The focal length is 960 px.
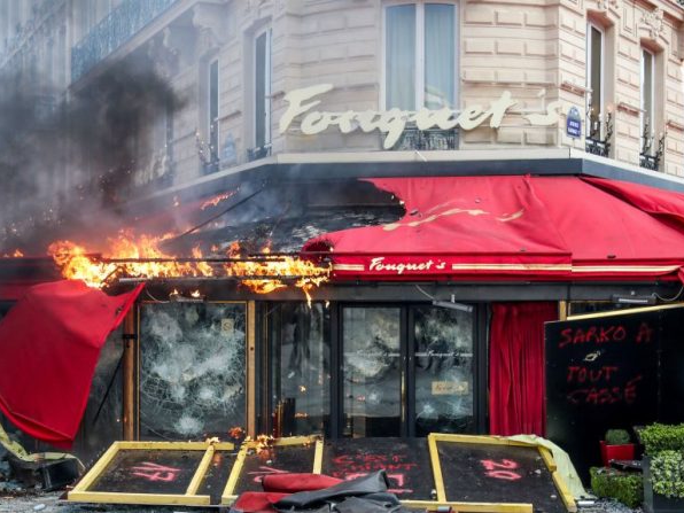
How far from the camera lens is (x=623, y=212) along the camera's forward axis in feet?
40.3

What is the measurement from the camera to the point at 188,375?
1225 cm

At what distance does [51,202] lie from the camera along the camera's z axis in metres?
20.5

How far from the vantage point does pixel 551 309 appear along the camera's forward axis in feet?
38.6

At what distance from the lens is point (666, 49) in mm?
15600

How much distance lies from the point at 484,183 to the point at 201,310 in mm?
4142

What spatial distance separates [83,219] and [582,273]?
9363mm

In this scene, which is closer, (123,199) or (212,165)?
(212,165)

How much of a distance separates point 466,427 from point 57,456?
5055 mm

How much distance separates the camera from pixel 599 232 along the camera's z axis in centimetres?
1176

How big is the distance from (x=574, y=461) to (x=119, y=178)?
39.1ft

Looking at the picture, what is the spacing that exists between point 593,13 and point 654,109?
2.40 meters

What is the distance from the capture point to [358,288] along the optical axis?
11.6 meters

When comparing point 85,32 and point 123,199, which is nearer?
point 123,199

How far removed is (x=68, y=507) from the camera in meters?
9.96

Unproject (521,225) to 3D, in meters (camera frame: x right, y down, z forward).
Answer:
(2.19, -0.38, 11.68)

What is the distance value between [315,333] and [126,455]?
3049 millimetres

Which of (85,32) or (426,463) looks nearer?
(426,463)

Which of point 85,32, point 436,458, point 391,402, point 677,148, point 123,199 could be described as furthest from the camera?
point 85,32

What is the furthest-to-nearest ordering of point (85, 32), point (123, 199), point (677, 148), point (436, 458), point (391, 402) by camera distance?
point (85, 32) → point (123, 199) → point (677, 148) → point (391, 402) → point (436, 458)

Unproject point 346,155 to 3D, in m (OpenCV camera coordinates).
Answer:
(0.06, -1.40, 13.28)

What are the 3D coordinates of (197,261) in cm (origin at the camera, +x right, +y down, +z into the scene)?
(-169, 5, 1123)

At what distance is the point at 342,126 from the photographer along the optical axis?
43.6 ft
